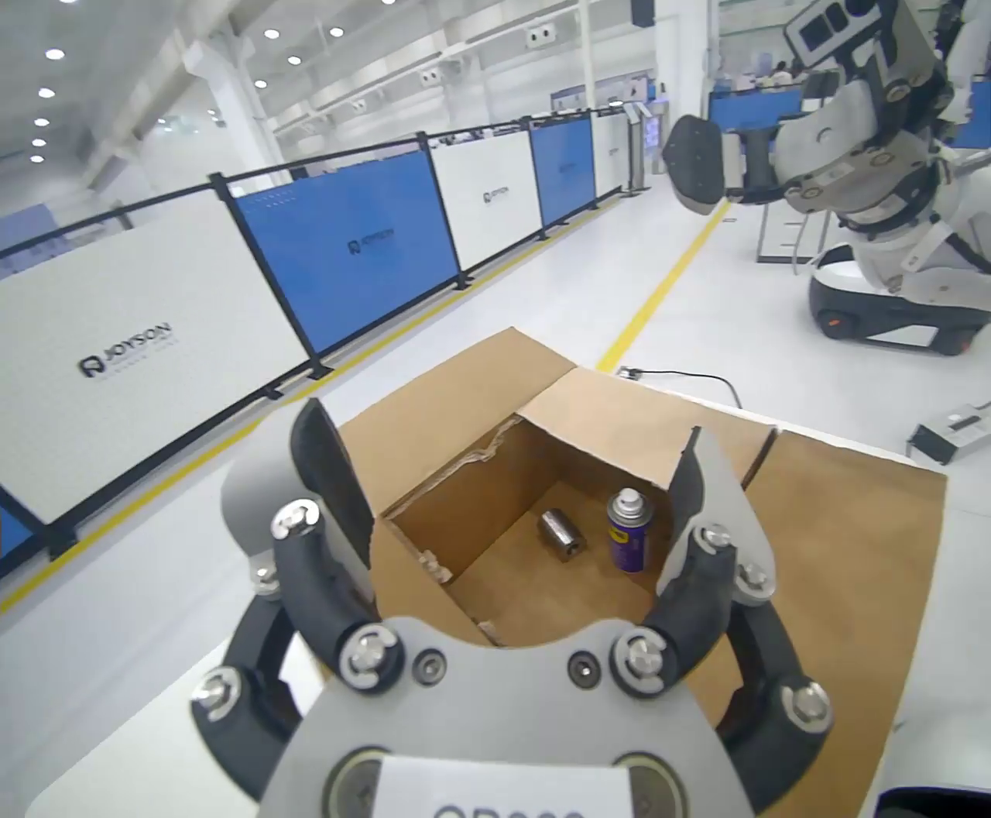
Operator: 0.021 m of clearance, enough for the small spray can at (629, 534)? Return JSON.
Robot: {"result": false}
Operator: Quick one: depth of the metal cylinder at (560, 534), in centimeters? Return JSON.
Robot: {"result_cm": 43.3}
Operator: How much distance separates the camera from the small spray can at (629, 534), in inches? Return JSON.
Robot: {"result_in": 14.1}
